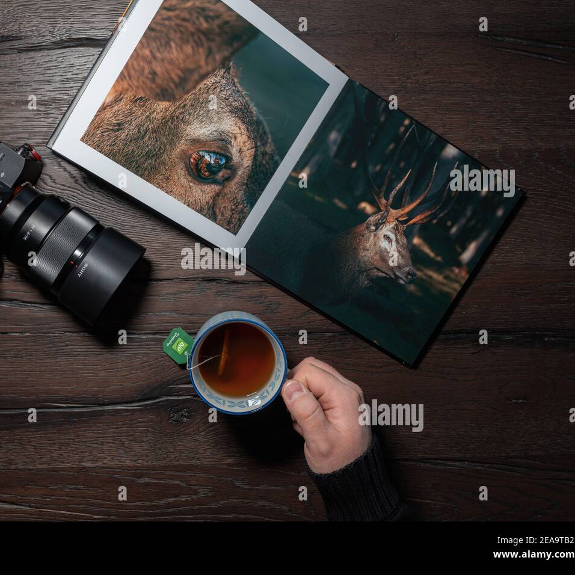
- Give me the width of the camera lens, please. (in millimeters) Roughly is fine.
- My estimate is 70 mm.
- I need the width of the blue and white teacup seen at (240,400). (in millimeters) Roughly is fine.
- Somewhere near 83 mm.
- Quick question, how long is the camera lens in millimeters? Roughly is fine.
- Looks like 113 mm.
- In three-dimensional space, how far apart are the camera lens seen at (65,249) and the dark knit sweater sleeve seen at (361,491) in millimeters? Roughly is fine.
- Just about 316 mm.
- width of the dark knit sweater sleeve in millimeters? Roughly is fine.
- Looks like 85 mm.
